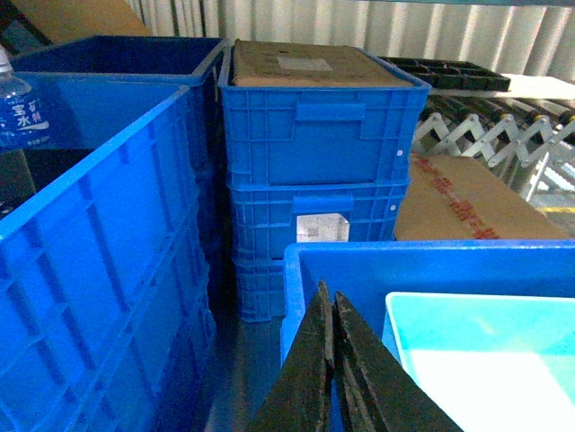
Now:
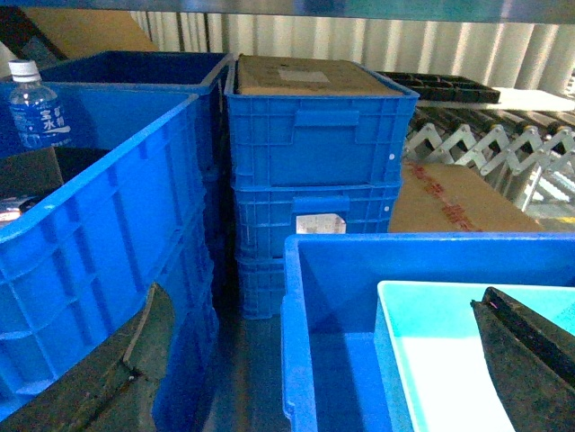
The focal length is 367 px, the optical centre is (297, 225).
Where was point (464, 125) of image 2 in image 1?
[473, 115]
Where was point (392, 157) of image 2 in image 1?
[400, 153]
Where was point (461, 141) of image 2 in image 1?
[469, 132]
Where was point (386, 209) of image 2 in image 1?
[393, 208]
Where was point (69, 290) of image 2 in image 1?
[32, 328]
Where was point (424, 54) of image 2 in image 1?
[430, 38]
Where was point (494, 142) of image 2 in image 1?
[503, 133]
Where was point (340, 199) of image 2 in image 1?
[343, 198]
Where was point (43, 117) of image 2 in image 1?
[16, 113]
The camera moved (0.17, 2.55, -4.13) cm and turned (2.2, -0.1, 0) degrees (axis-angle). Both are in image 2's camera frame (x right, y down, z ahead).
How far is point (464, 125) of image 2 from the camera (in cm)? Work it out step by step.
Same point in image 1: (473, 115)
Lens distortion: small
With the camera's turn undone = (473, 115) rotated by (-2.2, 0.1, 0) degrees = (472, 130)
Shift in x = 472 − 464 = 8 px, too small to triangulate
Depth ≈ 110.3 cm
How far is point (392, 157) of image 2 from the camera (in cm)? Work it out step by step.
Same point in image 1: (400, 153)
Lens distortion: small
With the camera's turn undone = (400, 153) rotated by (-2.2, 0.1, 0) degrees = (400, 168)
Shift in y = 168 − 157 = 11 px
Pixels from centre = 168 − 225 = -57 px
Depth = (focal length × move down − pixels from centre × move ahead) / shift = (367 × 2.55 − (-57) × (-4.13)) / 11 = (935.85 − 235.41) / 11 = 700.44 / 11 = 63.7 cm
